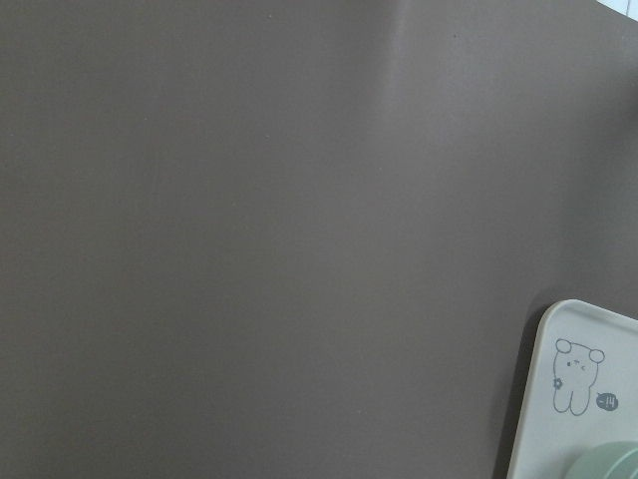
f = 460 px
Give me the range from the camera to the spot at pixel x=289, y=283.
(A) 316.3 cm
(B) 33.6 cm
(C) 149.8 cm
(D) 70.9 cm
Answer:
B
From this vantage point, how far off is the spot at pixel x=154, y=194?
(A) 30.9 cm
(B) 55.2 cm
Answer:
A
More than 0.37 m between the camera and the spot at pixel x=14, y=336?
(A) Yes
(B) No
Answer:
B
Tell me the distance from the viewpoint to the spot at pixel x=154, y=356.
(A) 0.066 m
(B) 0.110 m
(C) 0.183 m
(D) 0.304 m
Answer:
D
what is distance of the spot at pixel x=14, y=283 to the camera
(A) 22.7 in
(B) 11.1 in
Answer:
B
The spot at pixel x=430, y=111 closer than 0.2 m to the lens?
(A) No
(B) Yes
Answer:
A
